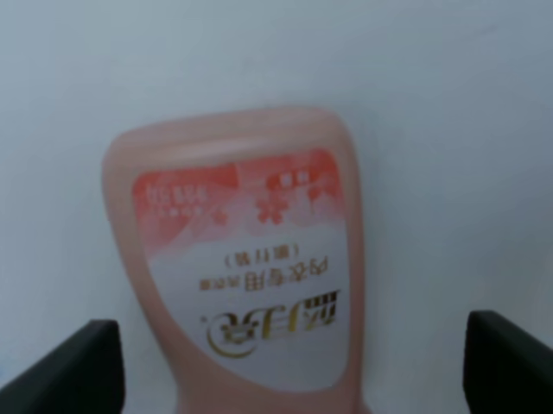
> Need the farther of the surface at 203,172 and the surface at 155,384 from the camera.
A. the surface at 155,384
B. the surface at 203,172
A. the surface at 155,384
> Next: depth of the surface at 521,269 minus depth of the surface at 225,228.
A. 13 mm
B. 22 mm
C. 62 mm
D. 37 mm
C. 62 mm
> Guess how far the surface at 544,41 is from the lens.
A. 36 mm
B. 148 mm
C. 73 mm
B. 148 mm
